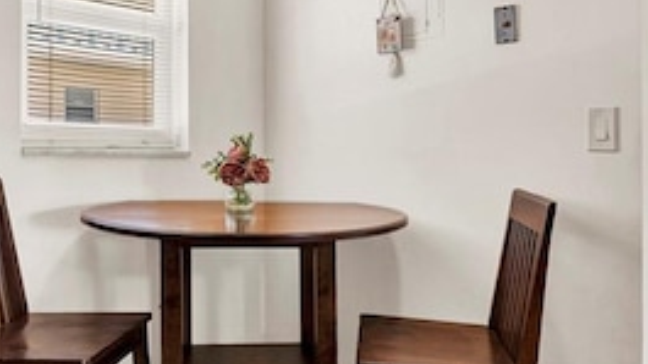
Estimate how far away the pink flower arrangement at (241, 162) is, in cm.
218.8
